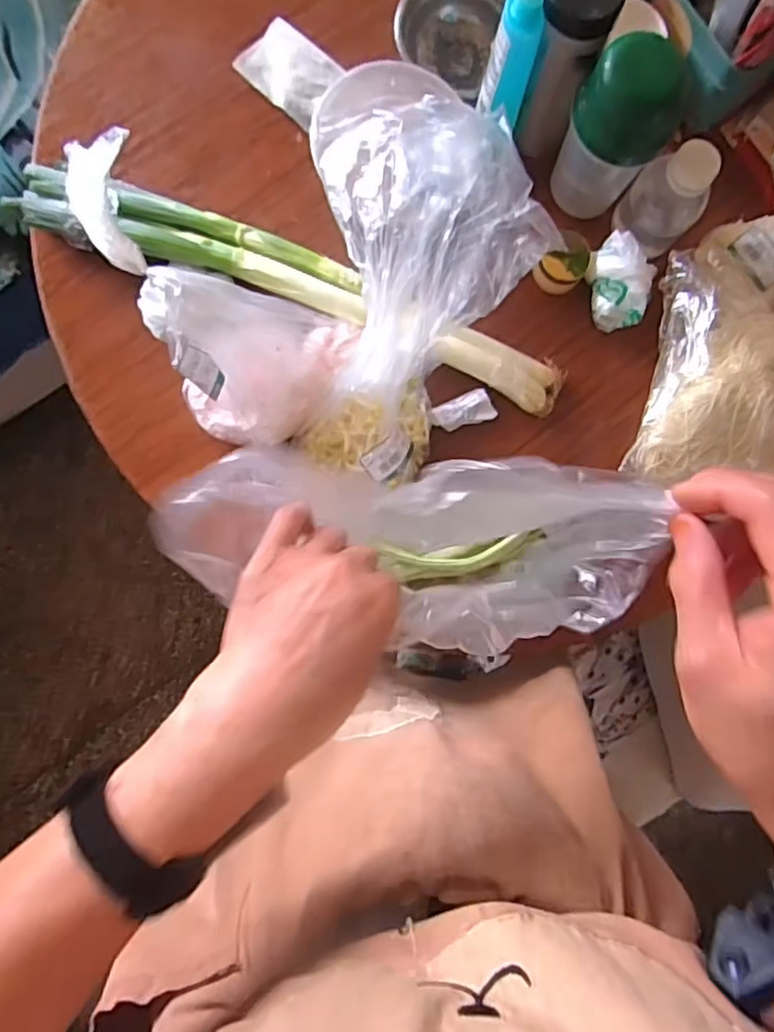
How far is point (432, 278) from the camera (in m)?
0.504
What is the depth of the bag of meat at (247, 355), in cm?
57.2
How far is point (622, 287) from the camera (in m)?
0.632
